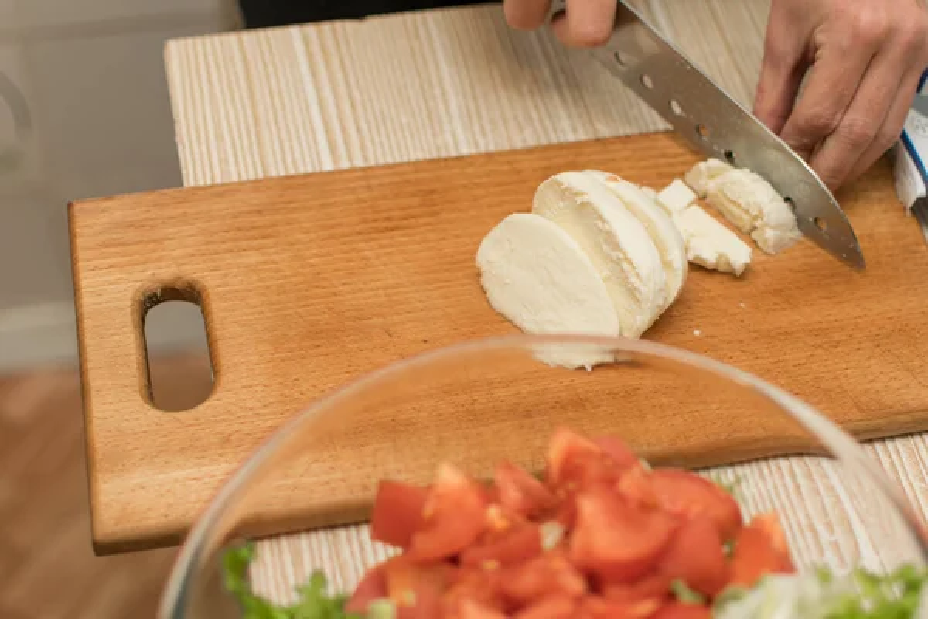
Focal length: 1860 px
How long is the sliced cheese round at 608,245 please? [millimeters] around 68 millimetres
How long is the cheese crumb at 712,243 please? [millimeters] around 36 millimetres
Depth of the sliced cheese round at 608,245 from the viewer? [millimeters] around 733 millimetres
Could you tell me the width of the cheese crumb at 712,243? [millimeters] around 20 millimetres
Compute the norm of the vector from the sliced cheese round at 608,245 to the cheese crumb at 712,243. [millimeters] around 57 millimetres
